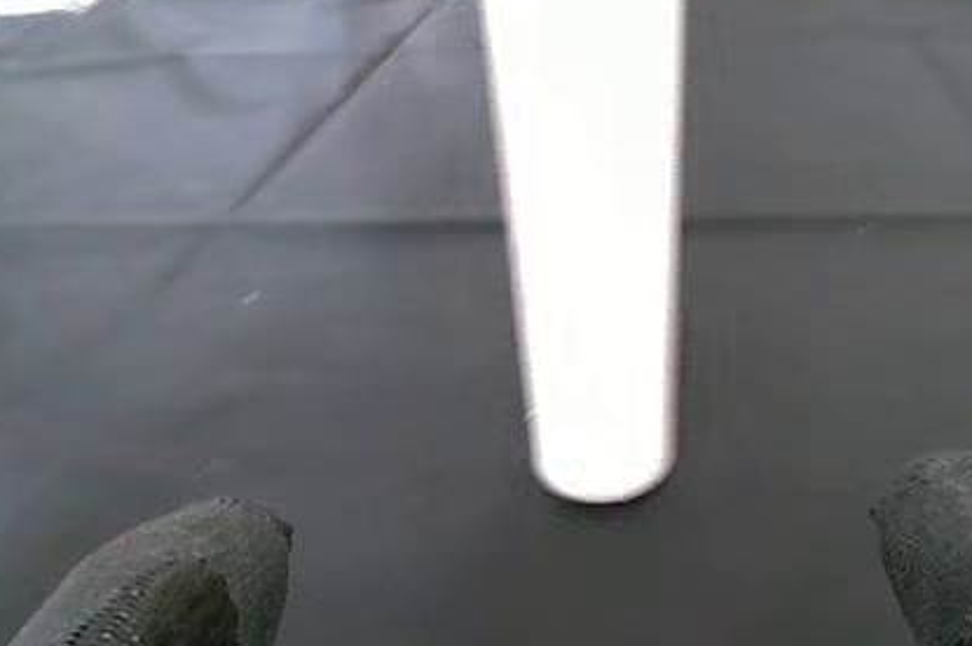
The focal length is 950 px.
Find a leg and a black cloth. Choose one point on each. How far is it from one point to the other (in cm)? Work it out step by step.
Leg: pixel (600, 279), depth ≈ 21.7 cm
Black cloth: pixel (139, 256), depth ≈ 39.9 cm
Offset across the image ≈ 18.1 cm
Depth offset = 39.9 - 21.7 = 18.2 cm
Total distance = √(offset across the image² + depth offset²) = √(18.1² + 18.2²) = 25.7 cm
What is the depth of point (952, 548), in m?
0.09
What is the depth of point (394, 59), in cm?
59.2
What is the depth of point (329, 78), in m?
0.57
